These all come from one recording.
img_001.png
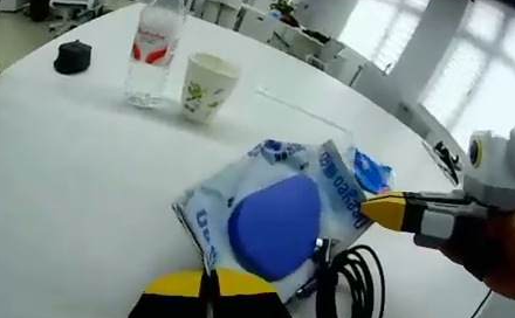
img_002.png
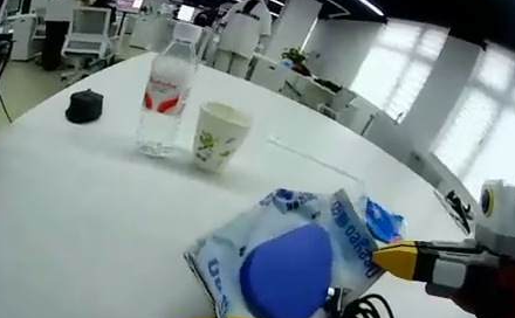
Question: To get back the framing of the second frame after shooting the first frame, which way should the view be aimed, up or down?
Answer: up

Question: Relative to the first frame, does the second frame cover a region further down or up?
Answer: up

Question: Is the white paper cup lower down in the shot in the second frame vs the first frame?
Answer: yes

